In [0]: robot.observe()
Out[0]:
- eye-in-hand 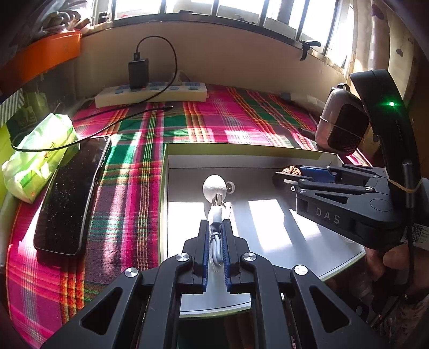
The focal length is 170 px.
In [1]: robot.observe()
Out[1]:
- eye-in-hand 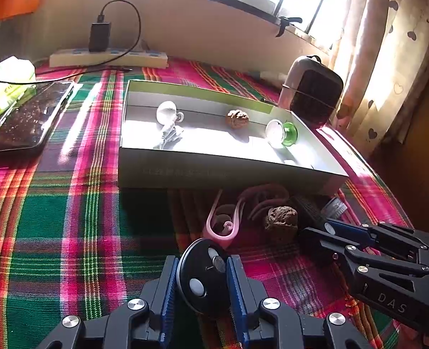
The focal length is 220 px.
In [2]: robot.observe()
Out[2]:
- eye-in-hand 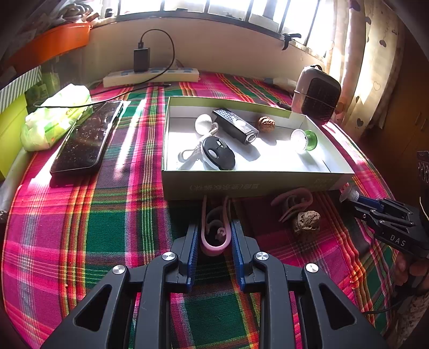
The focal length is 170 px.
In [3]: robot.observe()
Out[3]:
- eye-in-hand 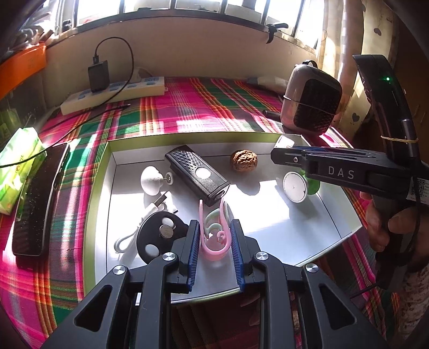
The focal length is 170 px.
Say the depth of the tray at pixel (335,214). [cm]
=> 15.7 cm
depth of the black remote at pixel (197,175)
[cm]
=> 14.5 cm
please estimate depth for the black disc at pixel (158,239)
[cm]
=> 10.1 cm
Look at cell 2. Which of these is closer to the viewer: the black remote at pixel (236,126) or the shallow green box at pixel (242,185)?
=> the shallow green box
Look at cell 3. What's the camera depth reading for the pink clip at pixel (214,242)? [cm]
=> 11.2 cm
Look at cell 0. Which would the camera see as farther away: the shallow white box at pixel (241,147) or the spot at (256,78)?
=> the spot at (256,78)
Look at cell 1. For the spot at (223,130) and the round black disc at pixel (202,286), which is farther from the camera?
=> the spot at (223,130)
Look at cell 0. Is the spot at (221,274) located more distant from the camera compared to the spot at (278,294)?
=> yes
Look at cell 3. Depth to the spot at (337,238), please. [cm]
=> 14.4 cm
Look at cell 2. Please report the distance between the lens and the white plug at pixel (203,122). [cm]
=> 19.3 cm
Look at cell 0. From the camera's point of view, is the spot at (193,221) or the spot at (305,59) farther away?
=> the spot at (305,59)
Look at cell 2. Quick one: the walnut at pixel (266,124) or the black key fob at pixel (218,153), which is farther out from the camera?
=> the walnut
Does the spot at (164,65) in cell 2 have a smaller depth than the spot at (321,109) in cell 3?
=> no
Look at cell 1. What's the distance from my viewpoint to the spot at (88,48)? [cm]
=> 37.4 cm
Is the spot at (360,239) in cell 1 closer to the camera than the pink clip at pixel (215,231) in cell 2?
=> no
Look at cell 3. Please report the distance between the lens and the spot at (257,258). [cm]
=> 7.6 cm
